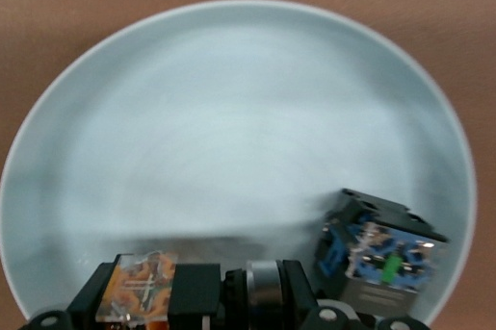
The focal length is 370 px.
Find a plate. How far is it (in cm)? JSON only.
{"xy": [205, 136], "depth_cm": 15.1}
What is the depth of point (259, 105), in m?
0.148
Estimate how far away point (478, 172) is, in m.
0.164
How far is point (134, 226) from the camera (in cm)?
16.1
